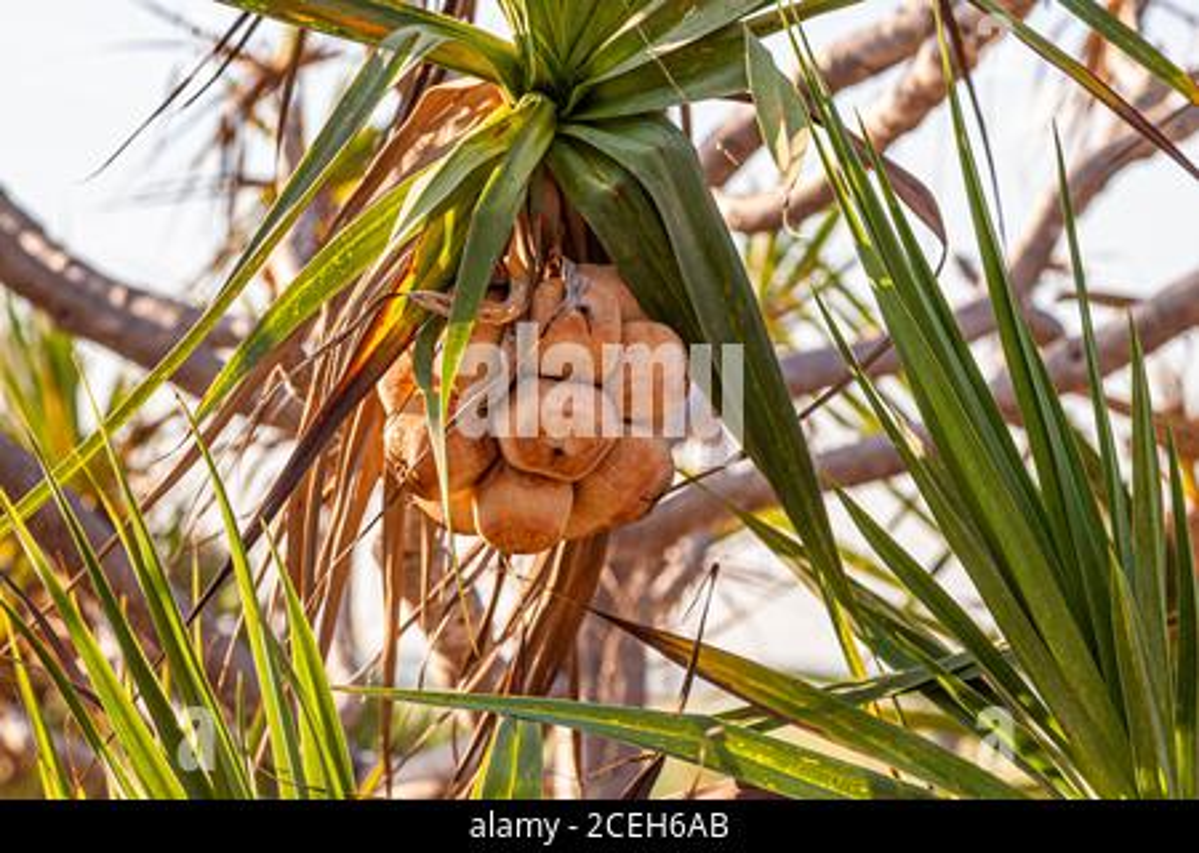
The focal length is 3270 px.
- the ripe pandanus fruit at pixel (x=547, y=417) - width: 0.19 metres
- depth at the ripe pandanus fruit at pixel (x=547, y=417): 1.99 metres
